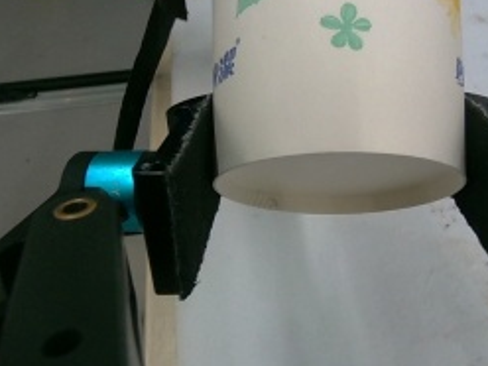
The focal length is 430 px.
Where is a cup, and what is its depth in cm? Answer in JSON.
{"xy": [337, 52], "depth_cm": 8.1}
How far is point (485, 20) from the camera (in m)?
0.387
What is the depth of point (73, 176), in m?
0.084
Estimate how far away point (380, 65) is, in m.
0.081
